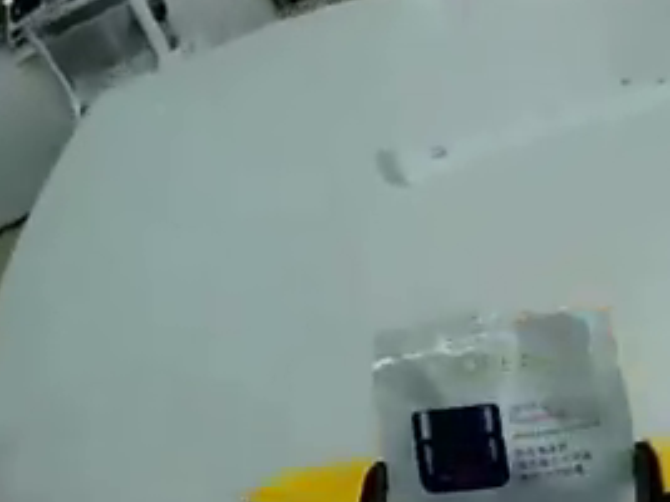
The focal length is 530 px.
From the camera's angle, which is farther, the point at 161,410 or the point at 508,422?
the point at 161,410

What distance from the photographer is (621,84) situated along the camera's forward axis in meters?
0.436

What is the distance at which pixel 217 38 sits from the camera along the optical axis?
211.8cm

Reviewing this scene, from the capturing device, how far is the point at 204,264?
1.377 feet

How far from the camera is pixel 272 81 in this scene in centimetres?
67.7

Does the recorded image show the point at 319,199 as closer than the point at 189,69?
Yes

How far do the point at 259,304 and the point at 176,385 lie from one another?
0.080 meters

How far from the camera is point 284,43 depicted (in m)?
0.799

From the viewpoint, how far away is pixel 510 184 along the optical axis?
1.228ft

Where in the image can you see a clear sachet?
(498, 412)

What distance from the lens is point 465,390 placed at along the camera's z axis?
111 millimetres

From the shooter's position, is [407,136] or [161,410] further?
[407,136]

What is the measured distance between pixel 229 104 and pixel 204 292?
1.124ft

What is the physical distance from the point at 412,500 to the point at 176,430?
23.3 cm

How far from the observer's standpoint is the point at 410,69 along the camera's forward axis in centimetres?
58.6

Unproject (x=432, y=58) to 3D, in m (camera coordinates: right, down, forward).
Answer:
(0.108, -0.225, 0.589)

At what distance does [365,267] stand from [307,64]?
431 millimetres

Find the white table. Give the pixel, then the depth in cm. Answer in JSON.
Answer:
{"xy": [518, 181], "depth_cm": 37.4}

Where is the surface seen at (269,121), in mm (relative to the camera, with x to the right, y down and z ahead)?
(-77, -139, 579)
